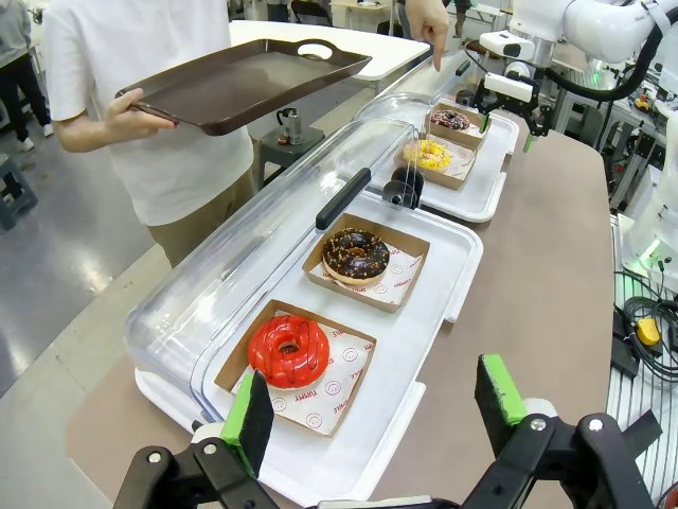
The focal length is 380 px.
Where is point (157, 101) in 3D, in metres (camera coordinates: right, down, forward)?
(-0.282, -0.248, 0.520)

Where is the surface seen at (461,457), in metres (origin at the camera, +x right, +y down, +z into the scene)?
(0.135, 0.217, 0.370)

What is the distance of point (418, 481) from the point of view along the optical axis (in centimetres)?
35.4

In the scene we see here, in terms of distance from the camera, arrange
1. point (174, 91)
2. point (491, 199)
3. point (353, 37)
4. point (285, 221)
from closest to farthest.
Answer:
point (285, 221), point (174, 91), point (491, 199), point (353, 37)

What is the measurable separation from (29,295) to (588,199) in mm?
2241

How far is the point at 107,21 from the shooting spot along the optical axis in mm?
446

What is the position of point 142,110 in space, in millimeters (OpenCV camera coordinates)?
(-295, -225, 499)

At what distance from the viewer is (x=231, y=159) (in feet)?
2.612

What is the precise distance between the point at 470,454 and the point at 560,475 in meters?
0.333

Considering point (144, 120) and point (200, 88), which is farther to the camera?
point (200, 88)

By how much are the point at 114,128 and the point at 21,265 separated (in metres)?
1.765

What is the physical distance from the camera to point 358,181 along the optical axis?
1.173 ft

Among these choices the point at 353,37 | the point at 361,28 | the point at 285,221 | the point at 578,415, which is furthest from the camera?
the point at 361,28

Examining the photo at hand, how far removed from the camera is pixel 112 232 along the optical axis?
1.774 meters

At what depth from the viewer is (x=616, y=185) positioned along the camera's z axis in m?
1.973

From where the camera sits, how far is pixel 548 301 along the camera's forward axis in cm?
51.7

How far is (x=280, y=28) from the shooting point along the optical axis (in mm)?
1596

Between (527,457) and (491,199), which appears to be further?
(491,199)

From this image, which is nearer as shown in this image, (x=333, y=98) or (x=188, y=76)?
(x=188, y=76)

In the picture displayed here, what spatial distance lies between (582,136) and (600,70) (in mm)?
579

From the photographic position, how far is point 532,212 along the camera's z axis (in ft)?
2.149

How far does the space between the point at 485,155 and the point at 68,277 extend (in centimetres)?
184.7

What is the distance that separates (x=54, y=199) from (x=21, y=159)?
0.943 meters
